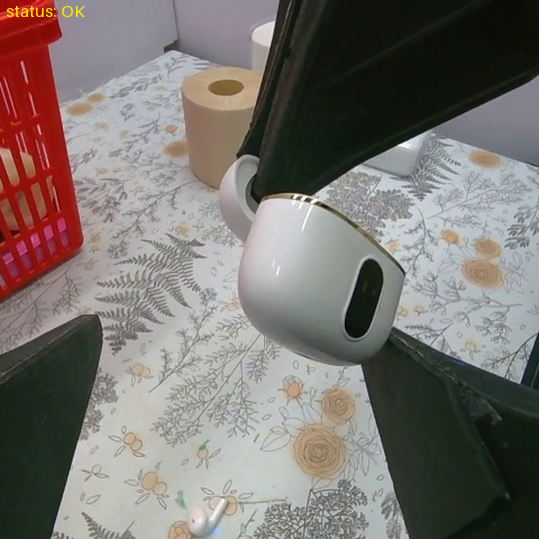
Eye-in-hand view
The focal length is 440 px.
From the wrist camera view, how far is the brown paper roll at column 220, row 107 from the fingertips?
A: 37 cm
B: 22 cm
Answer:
A: 37 cm
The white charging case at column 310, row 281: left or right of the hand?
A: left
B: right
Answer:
B: right
